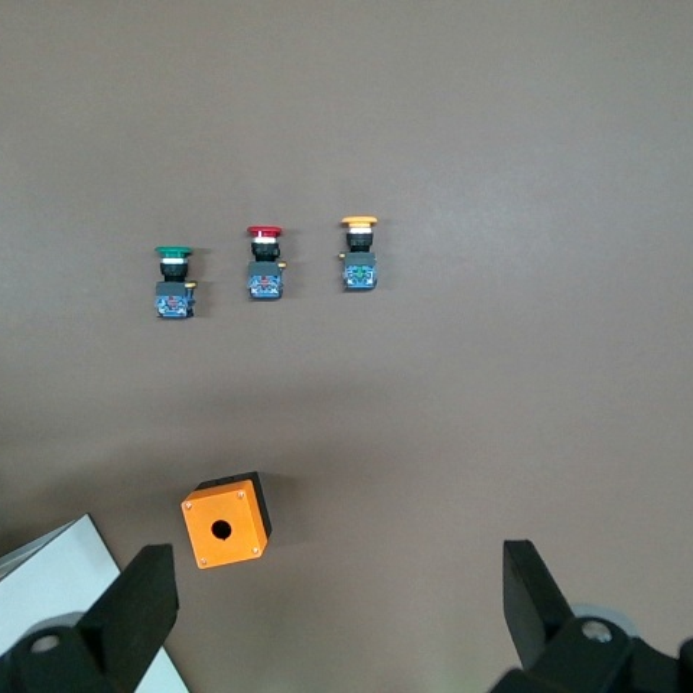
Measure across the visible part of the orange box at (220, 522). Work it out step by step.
Real size ≈ 8.6 cm
Edge pixels: (188, 530), (266, 511)
Size in the image = √((266 − 188)² + (530 − 511)²) = 80 px
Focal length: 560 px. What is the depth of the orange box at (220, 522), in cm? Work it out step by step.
Depth = focal length × real size ÷ size in the image = 560 × 8.6 ÷ 80 = 60.2 cm
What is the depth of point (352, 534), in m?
0.666
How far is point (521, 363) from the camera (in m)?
0.641
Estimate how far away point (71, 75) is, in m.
0.609
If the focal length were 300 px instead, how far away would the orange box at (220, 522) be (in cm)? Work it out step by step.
Depth = focal length × real size ÷ size in the image = 300 × 8.6 ÷ 80 = 32.2 cm
